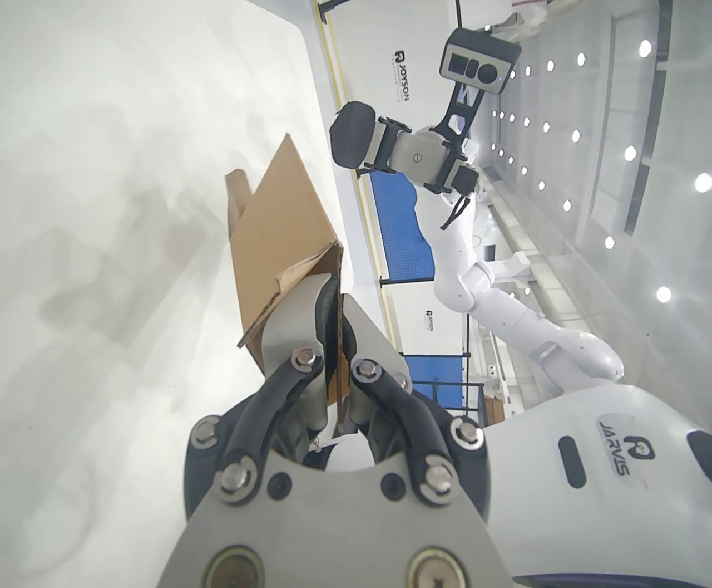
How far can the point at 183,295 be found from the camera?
253 millimetres

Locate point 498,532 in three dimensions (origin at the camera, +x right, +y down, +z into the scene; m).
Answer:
(0.223, 0.327, 0.348)

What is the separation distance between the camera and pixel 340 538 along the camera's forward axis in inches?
1.90

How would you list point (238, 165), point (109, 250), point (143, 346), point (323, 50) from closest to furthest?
point (109, 250) < point (143, 346) < point (238, 165) < point (323, 50)

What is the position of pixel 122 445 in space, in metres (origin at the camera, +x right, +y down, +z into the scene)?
(-0.166, 0.111, 0.191)

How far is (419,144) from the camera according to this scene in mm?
271

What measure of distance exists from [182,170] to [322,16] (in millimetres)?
3104

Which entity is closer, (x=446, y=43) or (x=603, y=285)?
(x=446, y=43)

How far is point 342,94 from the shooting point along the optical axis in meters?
2.564

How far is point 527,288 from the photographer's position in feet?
17.094

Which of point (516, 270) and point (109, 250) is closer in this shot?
point (109, 250)

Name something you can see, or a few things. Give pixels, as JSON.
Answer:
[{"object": "carton", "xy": [278, 245]}]

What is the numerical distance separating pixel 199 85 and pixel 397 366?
1.163ft

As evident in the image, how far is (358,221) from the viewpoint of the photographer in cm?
299.3

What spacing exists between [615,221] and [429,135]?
527.5cm

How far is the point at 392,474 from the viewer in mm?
60

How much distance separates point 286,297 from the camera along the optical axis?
0.360 ft

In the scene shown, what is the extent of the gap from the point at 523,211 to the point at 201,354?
688.8 cm
